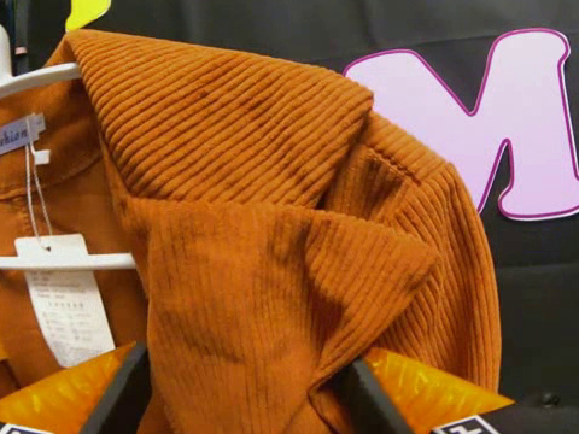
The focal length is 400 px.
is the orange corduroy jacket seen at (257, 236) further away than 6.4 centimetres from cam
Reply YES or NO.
YES
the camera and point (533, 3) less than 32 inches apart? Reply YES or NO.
YES
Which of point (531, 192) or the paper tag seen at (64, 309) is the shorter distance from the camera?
paper tag seen at (64, 309)
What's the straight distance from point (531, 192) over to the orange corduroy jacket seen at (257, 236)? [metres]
0.490
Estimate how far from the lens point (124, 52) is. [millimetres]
119
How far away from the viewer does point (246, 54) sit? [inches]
4.8
